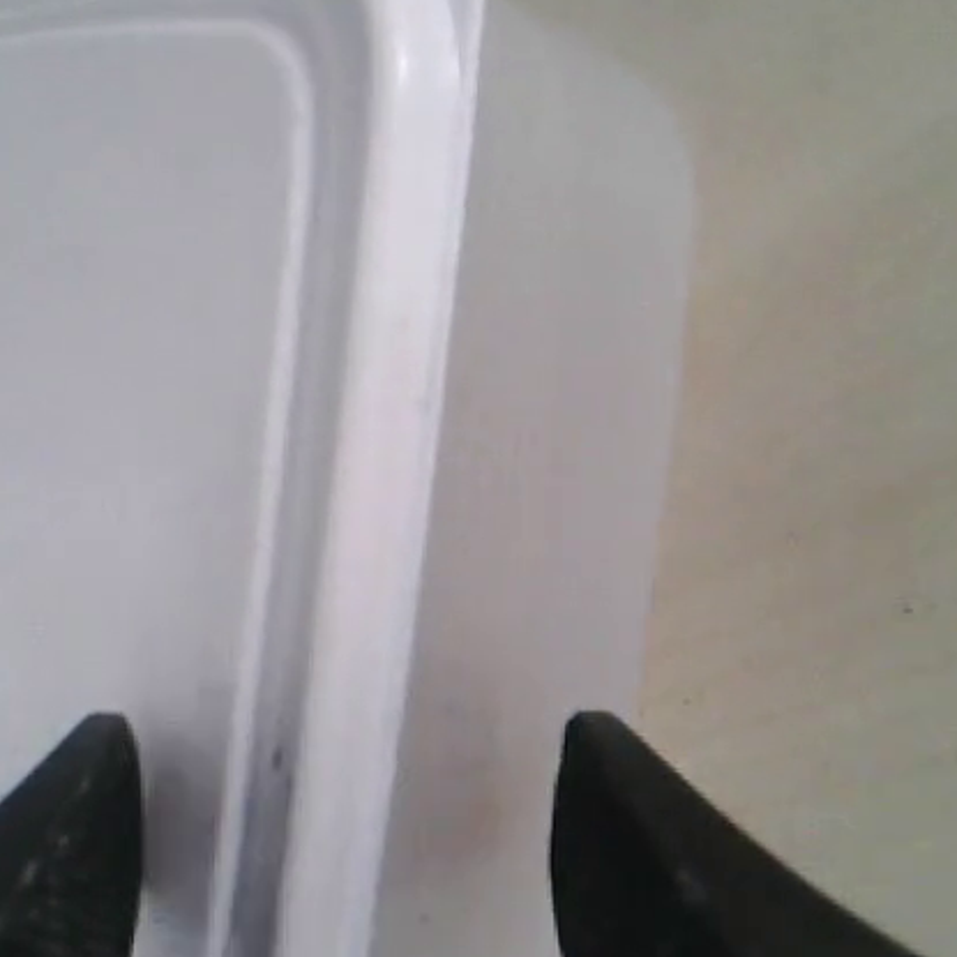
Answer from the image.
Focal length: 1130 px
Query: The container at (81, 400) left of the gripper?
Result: Yes
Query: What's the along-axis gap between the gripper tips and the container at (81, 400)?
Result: About 3.0 centimetres
